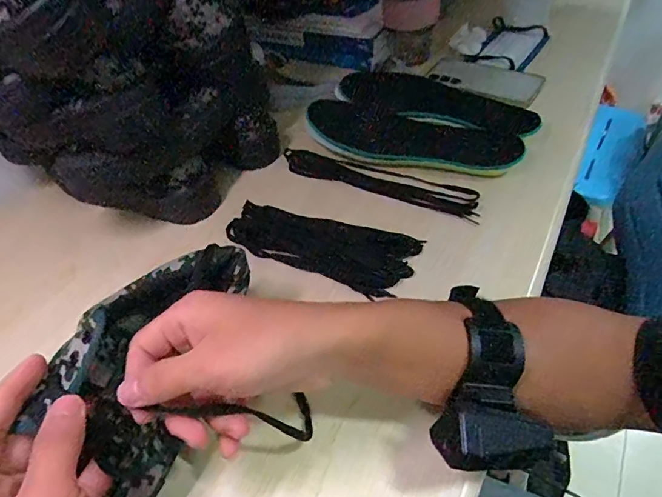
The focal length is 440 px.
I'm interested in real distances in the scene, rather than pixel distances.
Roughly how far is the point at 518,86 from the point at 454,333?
498 mm

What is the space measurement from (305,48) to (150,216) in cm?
41.8

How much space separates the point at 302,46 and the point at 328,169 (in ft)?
1.03

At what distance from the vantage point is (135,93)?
0.41 m

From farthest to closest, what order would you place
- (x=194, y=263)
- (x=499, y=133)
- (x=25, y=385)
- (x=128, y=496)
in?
1. (x=499, y=133)
2. (x=194, y=263)
3. (x=128, y=496)
4. (x=25, y=385)

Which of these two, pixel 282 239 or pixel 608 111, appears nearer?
pixel 282 239

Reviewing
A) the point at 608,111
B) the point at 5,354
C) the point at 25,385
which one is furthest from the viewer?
the point at 608,111

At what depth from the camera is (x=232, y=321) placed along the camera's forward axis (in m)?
0.25

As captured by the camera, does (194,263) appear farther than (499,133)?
No

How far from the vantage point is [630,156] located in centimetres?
97.0

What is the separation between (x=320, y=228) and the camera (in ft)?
1.50

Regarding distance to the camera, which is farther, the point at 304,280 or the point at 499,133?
the point at 499,133

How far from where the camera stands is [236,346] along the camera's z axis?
0.24m

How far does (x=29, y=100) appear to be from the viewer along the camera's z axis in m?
0.37

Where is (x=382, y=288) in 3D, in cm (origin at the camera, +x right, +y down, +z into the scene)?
(4.8, 3.7, 41.1)

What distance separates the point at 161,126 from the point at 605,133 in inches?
40.91

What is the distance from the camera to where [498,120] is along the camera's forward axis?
516 mm

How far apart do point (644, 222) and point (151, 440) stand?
670mm

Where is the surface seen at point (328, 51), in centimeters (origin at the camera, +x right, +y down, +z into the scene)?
(-0.4, -32.4, 73.3)

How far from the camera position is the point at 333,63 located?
742 millimetres

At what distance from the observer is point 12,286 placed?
451 millimetres

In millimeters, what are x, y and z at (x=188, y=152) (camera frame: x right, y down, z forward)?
(-147, -99, 460)

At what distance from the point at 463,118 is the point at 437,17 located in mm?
361
